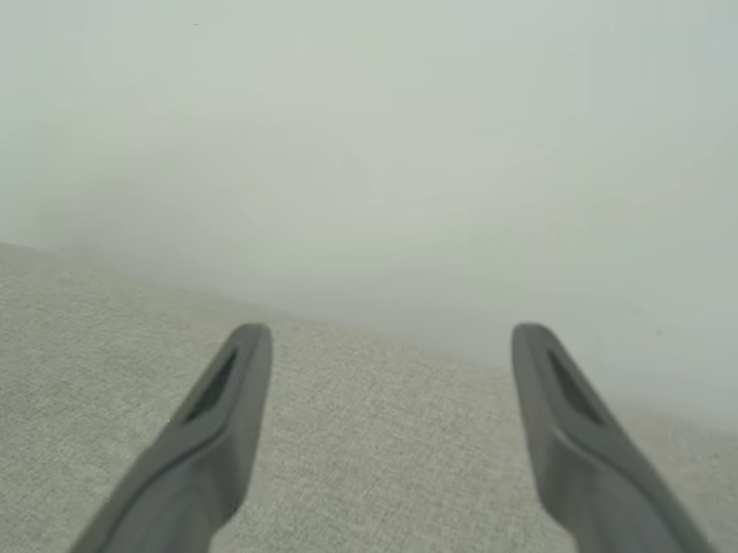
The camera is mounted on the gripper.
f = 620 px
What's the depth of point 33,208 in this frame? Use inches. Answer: 28.9 in
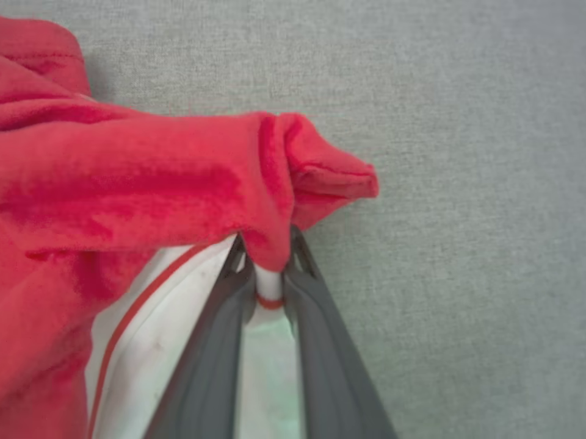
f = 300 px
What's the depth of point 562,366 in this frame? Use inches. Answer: 5.5 in
